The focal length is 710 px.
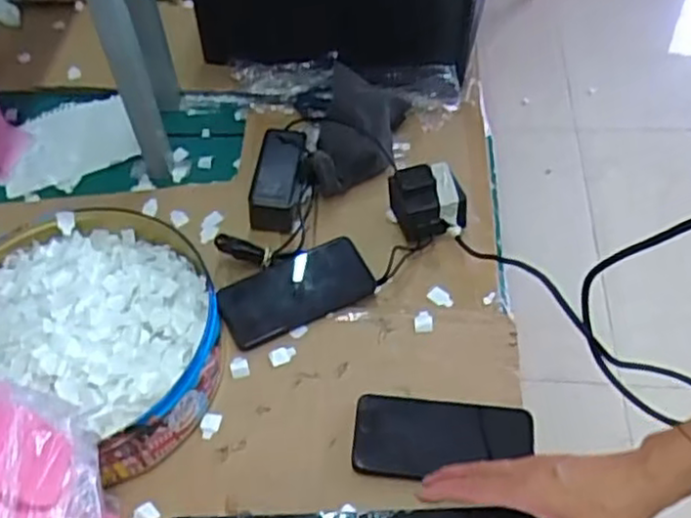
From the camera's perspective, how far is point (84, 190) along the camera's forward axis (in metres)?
0.926

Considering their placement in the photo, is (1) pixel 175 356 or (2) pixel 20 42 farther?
(2) pixel 20 42

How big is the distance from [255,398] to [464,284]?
0.867ft

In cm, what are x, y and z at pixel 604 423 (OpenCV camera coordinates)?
(52.5, 33.7, 148.1)

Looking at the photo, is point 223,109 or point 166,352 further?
point 223,109

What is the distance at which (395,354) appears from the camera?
0.744m

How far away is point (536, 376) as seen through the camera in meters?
1.522

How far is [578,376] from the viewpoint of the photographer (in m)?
1.519

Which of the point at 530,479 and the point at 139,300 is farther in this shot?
the point at 139,300

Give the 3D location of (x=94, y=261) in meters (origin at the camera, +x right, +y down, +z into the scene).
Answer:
(-0.273, 0.003, 0.758)

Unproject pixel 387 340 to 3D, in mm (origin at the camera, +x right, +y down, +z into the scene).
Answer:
(43, 86, 752)

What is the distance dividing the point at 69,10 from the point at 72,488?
2.934ft

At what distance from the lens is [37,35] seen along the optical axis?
1.135 meters

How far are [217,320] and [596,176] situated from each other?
4.720ft

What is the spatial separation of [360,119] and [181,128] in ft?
0.898

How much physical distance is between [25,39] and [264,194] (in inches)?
23.22

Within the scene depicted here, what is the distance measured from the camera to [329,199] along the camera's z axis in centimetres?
88.4

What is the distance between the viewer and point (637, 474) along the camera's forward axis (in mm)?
490

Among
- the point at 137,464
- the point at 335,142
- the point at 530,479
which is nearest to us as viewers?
the point at 530,479

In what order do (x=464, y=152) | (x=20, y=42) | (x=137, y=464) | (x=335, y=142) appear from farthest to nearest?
1. (x=20, y=42)
2. (x=464, y=152)
3. (x=335, y=142)
4. (x=137, y=464)

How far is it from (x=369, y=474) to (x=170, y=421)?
0.194m

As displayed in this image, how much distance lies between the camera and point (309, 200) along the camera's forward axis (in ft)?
2.876

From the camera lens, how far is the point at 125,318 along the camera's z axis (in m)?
0.720
